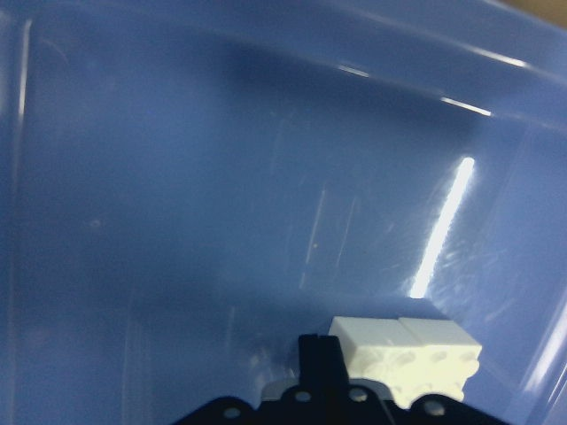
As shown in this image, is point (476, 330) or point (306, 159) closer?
point (306, 159)

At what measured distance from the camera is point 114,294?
0.133 meters

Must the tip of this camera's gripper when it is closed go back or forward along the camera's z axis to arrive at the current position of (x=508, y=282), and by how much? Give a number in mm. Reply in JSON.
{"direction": "forward", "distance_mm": 36}

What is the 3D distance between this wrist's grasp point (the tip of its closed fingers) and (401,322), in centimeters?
4.2

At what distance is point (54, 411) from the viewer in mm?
141

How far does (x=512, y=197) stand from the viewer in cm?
17.7

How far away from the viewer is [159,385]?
0.152 m

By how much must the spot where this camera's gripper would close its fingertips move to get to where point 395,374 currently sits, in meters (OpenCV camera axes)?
(0.031, 0.006, 0.003)

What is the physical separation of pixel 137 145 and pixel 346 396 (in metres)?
0.092

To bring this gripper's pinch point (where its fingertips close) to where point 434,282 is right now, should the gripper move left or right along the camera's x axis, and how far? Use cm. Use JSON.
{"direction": "right", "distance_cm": 5.3}

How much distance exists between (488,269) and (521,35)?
99mm

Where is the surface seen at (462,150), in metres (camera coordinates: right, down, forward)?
(0.068, -0.024, 0.159)

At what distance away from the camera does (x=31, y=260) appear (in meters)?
0.121

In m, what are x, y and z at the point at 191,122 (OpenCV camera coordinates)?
(-0.028, -0.027, 0.122)

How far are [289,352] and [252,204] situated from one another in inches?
2.66

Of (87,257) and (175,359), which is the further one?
(175,359)

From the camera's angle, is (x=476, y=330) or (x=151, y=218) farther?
(x=476, y=330)

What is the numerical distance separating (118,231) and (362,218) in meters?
0.085

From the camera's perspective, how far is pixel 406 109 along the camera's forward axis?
14.3cm

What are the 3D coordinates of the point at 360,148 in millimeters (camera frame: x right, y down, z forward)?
(26, -23, 143)

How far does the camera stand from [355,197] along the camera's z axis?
15.0cm

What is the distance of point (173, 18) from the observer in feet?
0.357

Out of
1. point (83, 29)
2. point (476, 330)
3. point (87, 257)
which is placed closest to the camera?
point (83, 29)

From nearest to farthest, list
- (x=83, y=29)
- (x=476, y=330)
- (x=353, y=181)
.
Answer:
(x=83, y=29) < (x=353, y=181) < (x=476, y=330)

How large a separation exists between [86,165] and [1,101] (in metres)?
0.025

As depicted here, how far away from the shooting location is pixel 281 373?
6.67 inches

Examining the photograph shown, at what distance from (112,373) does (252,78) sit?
4.36 inches
